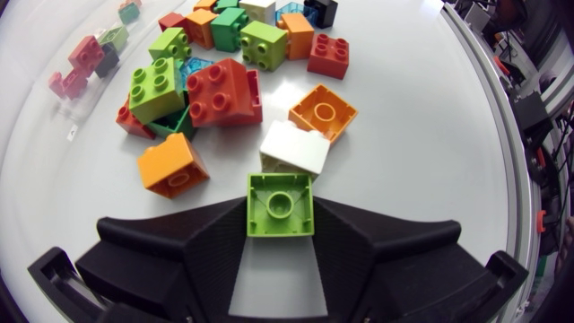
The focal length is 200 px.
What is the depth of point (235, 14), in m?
0.148
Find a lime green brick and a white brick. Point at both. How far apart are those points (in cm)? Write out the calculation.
Lime green brick: at (281, 205), depth: about 10.6 cm
White brick: at (294, 148), depth: about 9.8 cm
Offset across the image: about 3.1 cm
Depth offset = 10.6 - 9.8 = 0.8 cm
Straight-line distance = sqrt(offset across the image^2 + depth offset^2) = sqrt(3.1^2 + 0.8^2) = 3.2 cm
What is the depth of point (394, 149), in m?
0.134
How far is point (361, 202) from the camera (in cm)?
11.8
